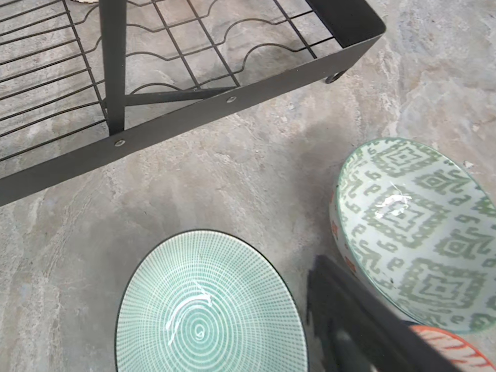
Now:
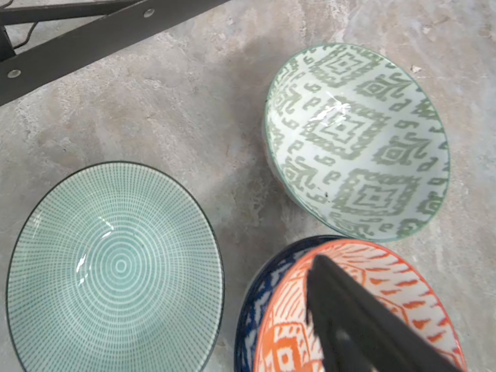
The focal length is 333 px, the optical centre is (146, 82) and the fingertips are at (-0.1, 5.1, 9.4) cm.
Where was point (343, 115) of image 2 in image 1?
[404, 204]
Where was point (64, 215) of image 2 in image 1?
[156, 276]
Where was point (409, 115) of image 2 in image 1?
[469, 210]
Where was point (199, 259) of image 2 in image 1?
[280, 331]
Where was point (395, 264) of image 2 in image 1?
[472, 357]
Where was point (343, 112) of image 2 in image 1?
[404, 201]
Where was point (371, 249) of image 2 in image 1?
[448, 338]
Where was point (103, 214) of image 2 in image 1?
[184, 278]
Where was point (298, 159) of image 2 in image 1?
[362, 242]
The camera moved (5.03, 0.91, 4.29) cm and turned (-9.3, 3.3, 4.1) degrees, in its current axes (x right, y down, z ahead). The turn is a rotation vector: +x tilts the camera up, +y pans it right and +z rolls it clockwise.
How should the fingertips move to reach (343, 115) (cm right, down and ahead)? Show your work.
In image 1: (404, 204)
Lens distortion: small
With the camera's turn undone = (404, 204) rotated by (9.3, -3.3, -4.1) degrees = (371, 126)
Disparity in x = 371 - 343 = 28 px
Pixels from centre = 371 - 146 = 225 px
Depth = (focal length × move right - pixels from centre × move ahead) / disparity = (333 × 5.03 - 225 × 4.29) / 28 = (1674.99 - 965.25) / 28 = 709.74 / 28 = 25.3 cm
Right of the camera ≈ 15.1 cm
Down from the camera ≈ 2.3 cm
Offset = (right, down, depth) - fingertips = (15.1, 2.3, 25.3) - (-0.1, 5.1, 9.4) = (15.2, -2.8, 15.9) cm
Would closing now pinch that exact spot? no
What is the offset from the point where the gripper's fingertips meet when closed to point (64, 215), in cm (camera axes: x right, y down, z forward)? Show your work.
In image 1: (156, 276)
Lens distortion: small
With the camera's turn undone = (156, 276) rotated by (9.3, -3.3, -4.1) degrees = (148, 209)
Disparity in x = 148 - 64 = 84 px
Pixels from centre = 148 - 146 = 2 px
Depth = (focal length × move right - pixels from centre × move ahead) / disparity = (333 × 5.03 - 2 × 4.29) / 84 = (1674.99 - 8.58) / 84 = 1666.41 / 84 = 19.8 cm
Right of the camera ≈ -4.9 cm
Down from the camera ≈ 7.4 cm
Offset = (right, down, depth) - fingertips = (-4.9, 7.4, 19.8) - (-0.1, 5.1, 9.4) = (-4.8, 2.3, 10.4) cm
Would closing now pinch that exact spot? no
